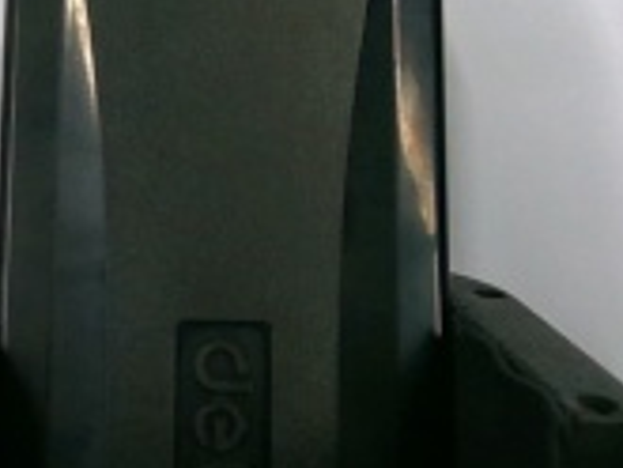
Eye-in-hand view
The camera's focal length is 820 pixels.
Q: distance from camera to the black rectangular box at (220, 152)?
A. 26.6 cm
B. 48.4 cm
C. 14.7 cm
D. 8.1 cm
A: D. 8.1 cm
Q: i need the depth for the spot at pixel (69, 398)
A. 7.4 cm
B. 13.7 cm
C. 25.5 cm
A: A. 7.4 cm
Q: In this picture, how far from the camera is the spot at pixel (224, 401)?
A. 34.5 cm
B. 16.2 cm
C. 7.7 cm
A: C. 7.7 cm
